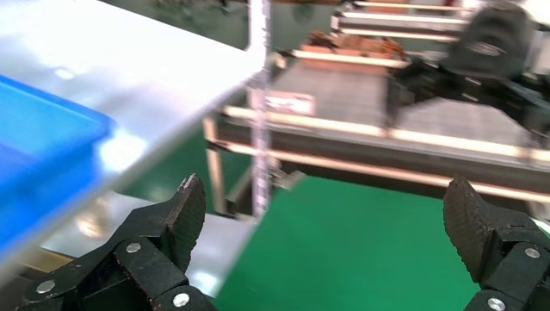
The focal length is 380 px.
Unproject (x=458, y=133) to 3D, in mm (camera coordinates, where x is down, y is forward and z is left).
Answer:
(-60, 997, -507)

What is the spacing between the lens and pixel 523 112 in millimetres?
275

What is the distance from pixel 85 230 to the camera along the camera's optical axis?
0.871 m

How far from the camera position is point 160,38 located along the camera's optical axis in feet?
2.311

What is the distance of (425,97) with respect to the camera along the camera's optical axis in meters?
0.307

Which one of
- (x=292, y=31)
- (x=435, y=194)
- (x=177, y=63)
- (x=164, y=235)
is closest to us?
(x=164, y=235)

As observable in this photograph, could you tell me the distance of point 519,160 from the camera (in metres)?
0.867

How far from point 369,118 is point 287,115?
0.244 meters

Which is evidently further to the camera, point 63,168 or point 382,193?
point 382,193

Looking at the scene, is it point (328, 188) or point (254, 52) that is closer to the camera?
point (254, 52)

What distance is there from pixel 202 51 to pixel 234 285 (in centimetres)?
40.8

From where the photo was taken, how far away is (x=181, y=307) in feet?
0.278

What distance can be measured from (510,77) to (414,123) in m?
0.790

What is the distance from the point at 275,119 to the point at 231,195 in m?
0.408

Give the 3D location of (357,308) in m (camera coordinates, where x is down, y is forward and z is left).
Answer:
(0.230, 0.546, -0.124)

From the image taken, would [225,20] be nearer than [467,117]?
No

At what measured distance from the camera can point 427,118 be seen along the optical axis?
42.81 inches

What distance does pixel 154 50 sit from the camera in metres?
0.680

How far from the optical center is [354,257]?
0.633 m

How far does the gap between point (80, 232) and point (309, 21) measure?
14.510 feet

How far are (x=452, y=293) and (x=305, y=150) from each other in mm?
613

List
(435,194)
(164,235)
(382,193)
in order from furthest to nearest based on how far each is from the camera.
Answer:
(435,194)
(382,193)
(164,235)

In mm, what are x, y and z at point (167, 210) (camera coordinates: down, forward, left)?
(19, 131, 36)
